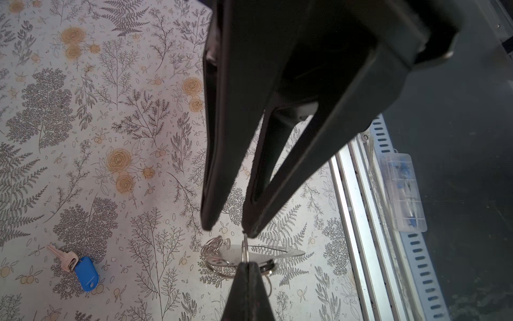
- If this photo were flipped left to right, which half would the metal rail at [358, 222] appear in, left or right?
a) right
b) left
- b
- Left or right: which direction should I push the blue tag at [86, 273] to close its gap with the photo's centre line?
a) right
b) left
- a
- Within the frame, could more equal-width items be lined up side by side to the left of the metal rail at [358, 222] than to its right?
a) yes
b) no
- a
- Picture a shutter sliding down over the image from the top. Which gets covered first: the blue tag at [86, 273] or the metal rail at [358, 222]?
a) the blue tag
b) the metal rail
- b
- If I flick the blue tag at [86, 273] sideways toward whichever left-or-right border of the image is farthest, does it go right or left?
a) left
b) right
- b
